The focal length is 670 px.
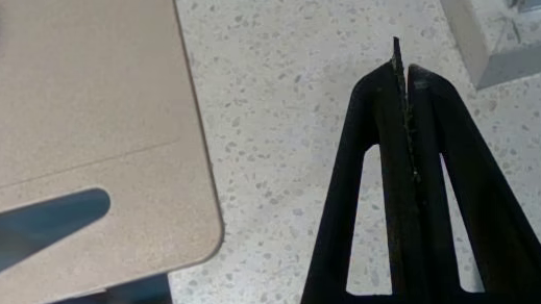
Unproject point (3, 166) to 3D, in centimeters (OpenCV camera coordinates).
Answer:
(-12.4, 0.6, 32.8)

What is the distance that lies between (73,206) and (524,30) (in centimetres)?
22.4

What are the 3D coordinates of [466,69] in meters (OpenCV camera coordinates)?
(0.099, -0.042, 0.324)

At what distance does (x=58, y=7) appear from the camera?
0.342 m

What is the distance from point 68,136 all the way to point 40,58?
43 mm

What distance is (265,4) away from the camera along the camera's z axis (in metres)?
0.340

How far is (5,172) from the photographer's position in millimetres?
327

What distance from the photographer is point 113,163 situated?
32.3 cm

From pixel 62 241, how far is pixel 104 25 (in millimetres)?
106

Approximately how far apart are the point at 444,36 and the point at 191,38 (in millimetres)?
128

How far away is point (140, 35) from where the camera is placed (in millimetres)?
337

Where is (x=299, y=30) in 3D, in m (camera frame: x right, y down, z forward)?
(0.016, -0.062, 0.335)

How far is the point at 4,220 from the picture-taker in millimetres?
321

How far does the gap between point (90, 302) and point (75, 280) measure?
0.015 m

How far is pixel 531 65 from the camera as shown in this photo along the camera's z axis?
1.017 feet

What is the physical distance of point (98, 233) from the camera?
1.033ft

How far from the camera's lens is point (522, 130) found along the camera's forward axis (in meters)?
0.311

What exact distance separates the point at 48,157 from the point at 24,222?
0.102 feet
